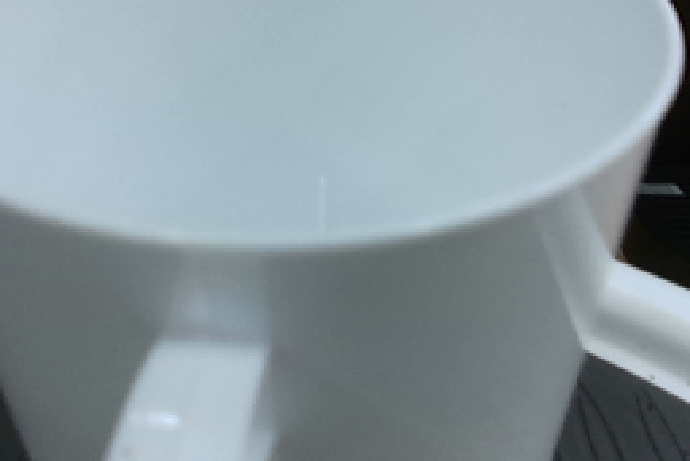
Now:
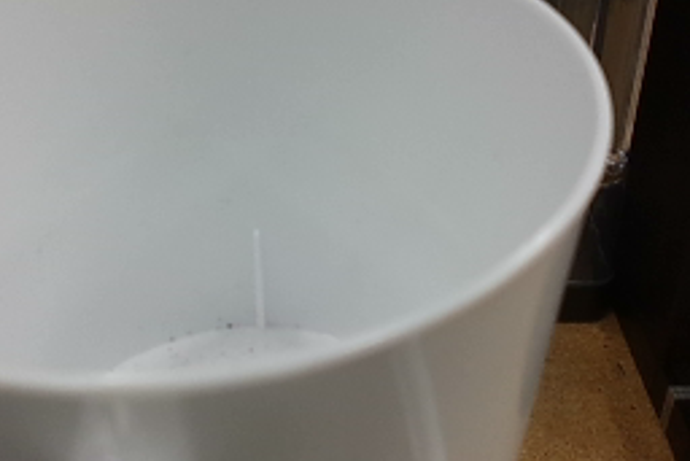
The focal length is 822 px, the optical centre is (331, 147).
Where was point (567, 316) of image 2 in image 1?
hidden
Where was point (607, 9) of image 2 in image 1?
out of view
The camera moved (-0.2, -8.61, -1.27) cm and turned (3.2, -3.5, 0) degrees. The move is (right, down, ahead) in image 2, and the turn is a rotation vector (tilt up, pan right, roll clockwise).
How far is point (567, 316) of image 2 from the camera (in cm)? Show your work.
Same point in image 1: hidden, so can't triangulate
Depth ~ 53.8 cm
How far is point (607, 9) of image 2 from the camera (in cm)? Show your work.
Same point in image 1: out of view, so can't triangulate
Depth ~ 40.7 cm
